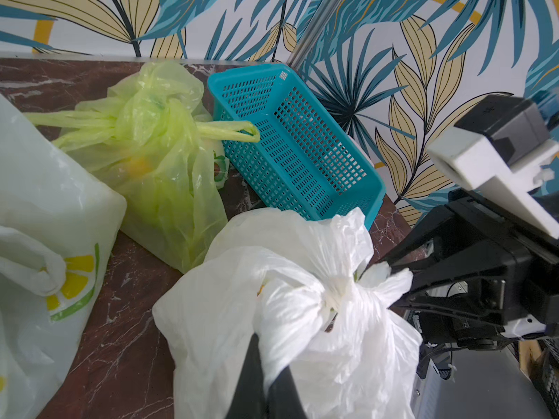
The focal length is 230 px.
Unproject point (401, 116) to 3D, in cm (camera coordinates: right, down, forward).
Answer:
(35.1, -25.5, 70.9)

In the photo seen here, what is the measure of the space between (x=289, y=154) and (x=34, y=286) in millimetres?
481

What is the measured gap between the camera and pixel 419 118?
26.90 inches

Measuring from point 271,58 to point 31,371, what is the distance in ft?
2.758

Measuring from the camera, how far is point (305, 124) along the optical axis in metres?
0.564

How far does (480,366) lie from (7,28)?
1.114 metres

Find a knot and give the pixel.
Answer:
[335, 293]

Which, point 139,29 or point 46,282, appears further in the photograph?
point 139,29

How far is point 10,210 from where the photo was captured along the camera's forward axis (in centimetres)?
17.9

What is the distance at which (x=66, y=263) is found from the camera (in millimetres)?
202

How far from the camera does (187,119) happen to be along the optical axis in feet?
0.819

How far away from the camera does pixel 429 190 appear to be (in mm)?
729

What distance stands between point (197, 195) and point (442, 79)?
689 millimetres

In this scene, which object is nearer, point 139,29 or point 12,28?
point 12,28

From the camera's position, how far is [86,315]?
220mm

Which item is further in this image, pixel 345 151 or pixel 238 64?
pixel 238 64

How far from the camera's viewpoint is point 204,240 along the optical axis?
0.295 meters

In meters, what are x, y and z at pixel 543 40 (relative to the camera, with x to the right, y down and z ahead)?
(0.535, -0.324, 0.515)
